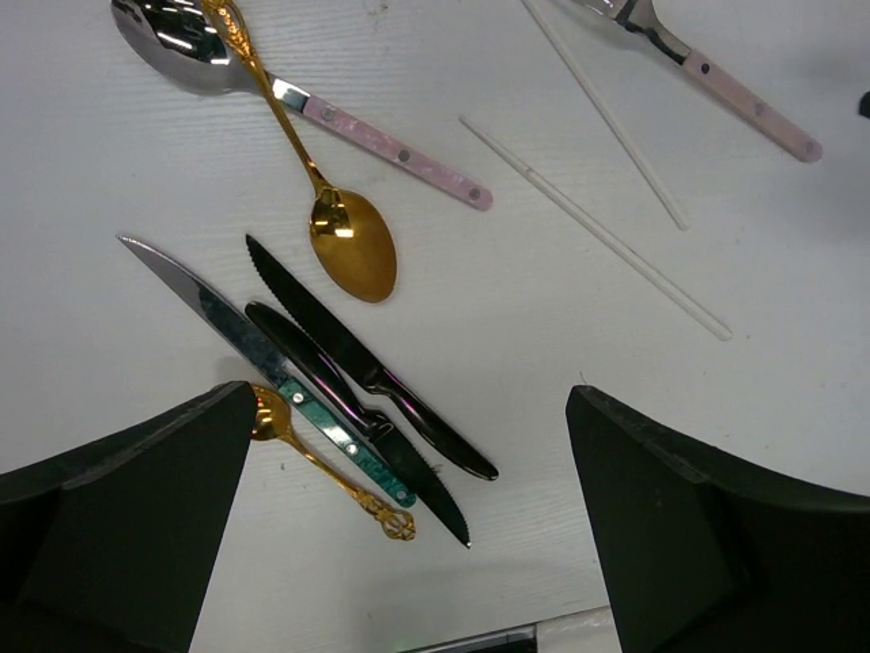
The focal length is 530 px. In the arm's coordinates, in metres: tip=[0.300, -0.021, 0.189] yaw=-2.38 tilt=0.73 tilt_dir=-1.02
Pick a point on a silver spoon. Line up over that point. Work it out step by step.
Silver spoon: pixel (167, 33)
Going straight down, the gripper lands at: (367, 312)
Gap right in the image: about -0.095 m
Gap up in the image: about 0.139 m
Image right, in the arm's axes = (cos(yaw), sin(yaw)) = (cos(-2.38), sin(-2.38)) = (-0.724, -0.690)
Image up, in the arm's axes = (-sin(yaw), cos(yaw)) = (0.690, -0.724)
Move = gap right * image right + gap up * image up = -0.095 * (-0.724, -0.690) + 0.139 * (0.690, -0.724) = (0.165, -0.035) m
Goal = tip + move = (0.300, -0.021) + (0.165, -0.035) = (0.465, -0.056) m
Length of the move = sqrt(0.165^2 + (-0.035)^2) = 0.169 m
Lined up already (within 0.02 m)? 0.169 >= 0.02, so no
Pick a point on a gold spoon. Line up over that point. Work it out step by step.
Gold spoon: pixel (351, 241)
Going straight down, the gripper lands at: (367, 312)
Gap right in the image: about -0.010 m
Gap up in the image: about 0.041 m
Image right, in the arm's axes = (cos(yaw), sin(yaw)) = (cos(-2.38), sin(-2.38)) = (-0.724, -0.690)
Image up, in the arm's axes = (-sin(yaw), cos(yaw)) = (0.690, -0.724)
Move = gap right * image right + gap up * image up = -0.010 * (-0.724, -0.690) + 0.041 * (0.690, -0.724) = (0.036, -0.023) m
Goal = tip + move = (0.300, -0.021) + (0.036, -0.023) = (0.336, -0.044) m
Length of the move = sqrt(0.036^2 + (-0.023)^2) = 0.043 m
Lined up already (within 0.02 m)? 0.043 >= 0.02, so no
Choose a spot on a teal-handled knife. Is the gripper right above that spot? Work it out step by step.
Teal-handled knife: pixel (207, 302)
Going straight down, the gripper lands at: (367, 312)
Gap right in the image: about -0.091 m
Gap up in the image: about 0.006 m
Image right, in the arm's axes = (cos(yaw), sin(yaw)) = (cos(-2.38), sin(-2.38)) = (-0.724, -0.690)
Image up, in the arm's axes = (-sin(yaw), cos(yaw)) = (0.690, -0.724)
Move = gap right * image right + gap up * image up = -0.091 * (-0.724, -0.690) + 0.006 * (0.690, -0.724) = (0.070, 0.058) m
Goal = tip + move = (0.300, -0.021) + (0.070, 0.058) = (0.370, 0.037) m
Length of the move = sqrt(0.070^2 + 0.058^2) = 0.091 m
Lined up (within 0.02 m)? 0.091 >= 0.02, so no
